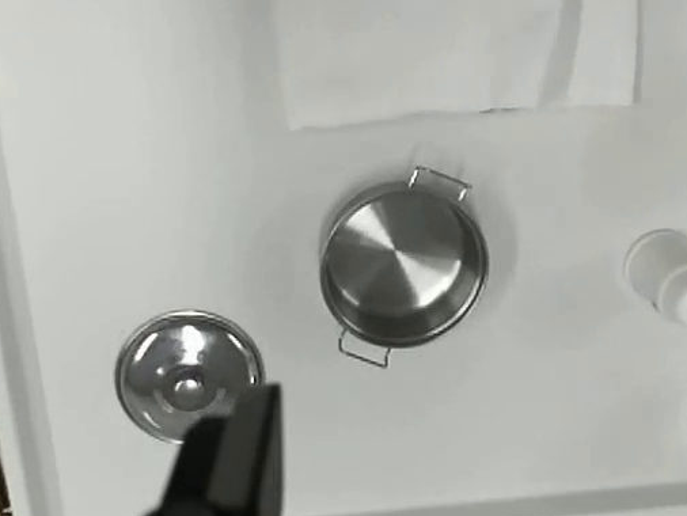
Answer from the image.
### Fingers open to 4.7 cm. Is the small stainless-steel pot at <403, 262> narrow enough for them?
no

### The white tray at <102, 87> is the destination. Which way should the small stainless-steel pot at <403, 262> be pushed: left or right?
left

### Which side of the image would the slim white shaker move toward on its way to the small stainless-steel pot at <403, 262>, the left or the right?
left

